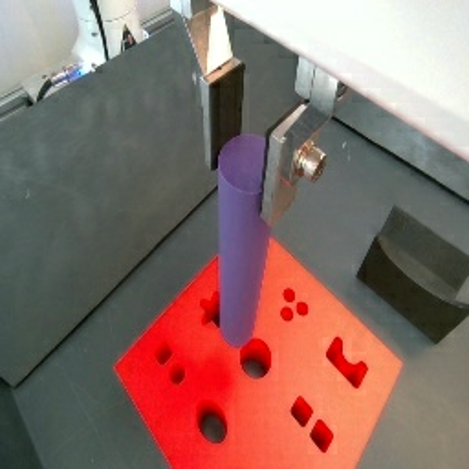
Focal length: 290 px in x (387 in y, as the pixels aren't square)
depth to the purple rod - 18 cm
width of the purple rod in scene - 3 cm
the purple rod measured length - 16 cm
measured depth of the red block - 31 cm
